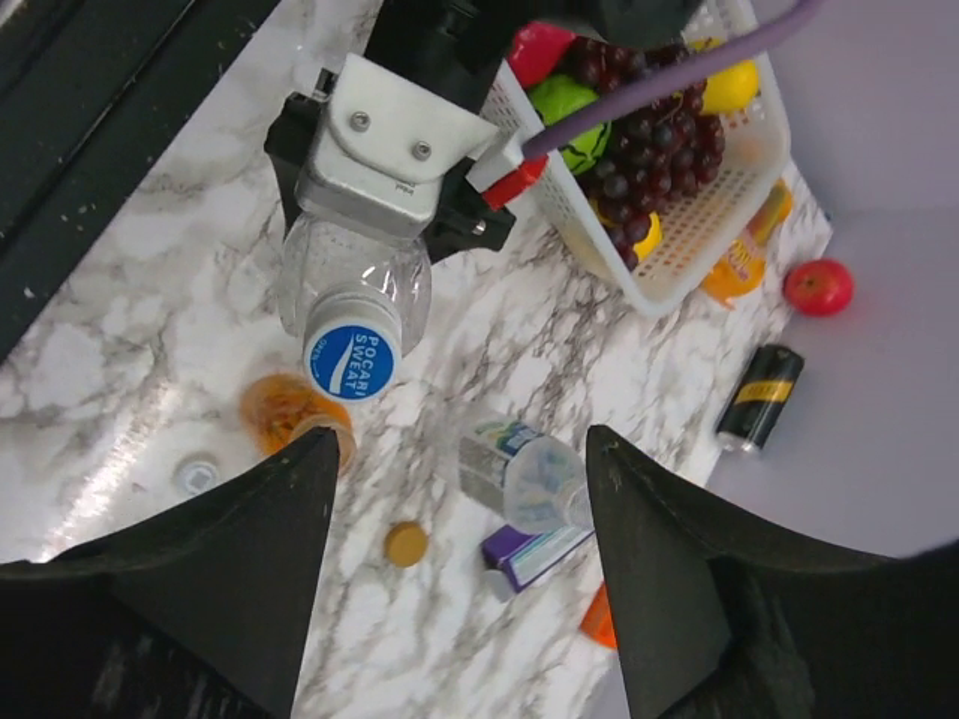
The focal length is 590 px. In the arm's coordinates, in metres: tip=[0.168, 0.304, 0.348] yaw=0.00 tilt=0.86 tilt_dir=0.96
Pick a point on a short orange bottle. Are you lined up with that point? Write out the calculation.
Short orange bottle: at (292, 418)
Where the gripper would land if lowered vertically: (383, 401)
Offset right in the picture ~ 0.025 m, after correcting for the viewing angle (in raw pixels, the point is left of the landing spot)
Offset up in the picture ~ -0.061 m
Picture right, in the arm's axes = (cos(yaw), sin(yaw)) = (cos(0.00), sin(0.00)) = (1.000, 0.000)
Picture up, in the arm's axes = (-sin(yaw), cos(yaw)) = (0.000, 1.000)
Move = offset right * picture right + offset up * picture up = 0.025 * (1.000, 0.000) + (-0.061) * (0.000, 1.000) = (0.025, -0.061) m
New position = tip + move = (0.168, 0.304) + (0.025, -0.061) = (0.193, 0.243) m
Distance to move = sqrt(0.025**2 + (-0.061)**2) = 0.066 m
Lined up (within 0.02 m)? 0.066 >= 0.02, so no
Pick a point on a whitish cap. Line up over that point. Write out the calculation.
Whitish cap: at (195, 477)
Where the gripper would land if lowered vertically: (383, 401)
Offset right in the picture ~ -0.027 m
Offset up in the picture ~ -0.115 m
Picture right, in the arm's axes = (cos(yaw), sin(yaw)) = (cos(0.00), sin(0.00)) = (1.000, 0.000)
Picture up, in the arm's axes = (-sin(yaw), cos(yaw)) = (0.000, 1.000)
Move = offset right * picture right + offset up * picture up = -0.027 * (1.000, 0.000) + (-0.115) * (0.000, 1.000) = (-0.027, -0.115) m
New position = tip + move = (0.168, 0.304) + (-0.027, -0.115) = (0.141, 0.189) m
Distance to move = sqrt((-0.027)**2 + (-0.115)**2) = 0.118 m
Already lined up (within 0.02 m)? 0.118 >= 0.02, so no
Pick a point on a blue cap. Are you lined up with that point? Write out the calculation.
Blue cap: at (354, 361)
Where the gripper would land if lowered vertically: (383, 401)
Offset right in the picture ~ -0.009 m
Offset up in the picture ~ 0.014 m
Picture right, in the arm's axes = (cos(yaw), sin(yaw)) = (cos(0.00), sin(0.00)) = (1.000, 0.000)
Picture up, in the arm's axes = (-sin(yaw), cos(yaw)) = (0.000, 1.000)
Move = offset right * picture right + offset up * picture up = -0.009 * (1.000, 0.000) + 0.014 * (0.000, 1.000) = (-0.009, 0.014) m
New position = tip + move = (0.168, 0.304) + (-0.009, 0.014) = (0.159, 0.318) m
Distance to move = sqrt((-0.009)**2 + 0.014**2) = 0.017 m
Lined up (within 0.02 m)? 0.017 < 0.02, so yes
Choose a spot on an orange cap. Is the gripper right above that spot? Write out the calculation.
Orange cap: at (403, 542)
Where the gripper would land if lowered vertically: (383, 401)
Offset right in the picture ~ 0.134 m
Offset up in the picture ~ -0.215 m
Picture right, in the arm's axes = (cos(yaw), sin(yaw)) = (cos(0.00), sin(0.00)) = (1.000, 0.000)
Picture up, in the arm's axes = (-sin(yaw), cos(yaw)) = (0.000, 1.000)
Move = offset right * picture right + offset up * picture up = 0.134 * (1.000, 0.000) + (-0.215) * (0.000, 1.000) = (0.134, -0.215) m
New position = tip + move = (0.168, 0.304) + (0.134, -0.215) = (0.302, 0.089) m
Distance to move = sqrt(0.134**2 + (-0.215)**2) = 0.253 m
Lined up (within 0.02 m)? 0.253 >= 0.02, so no
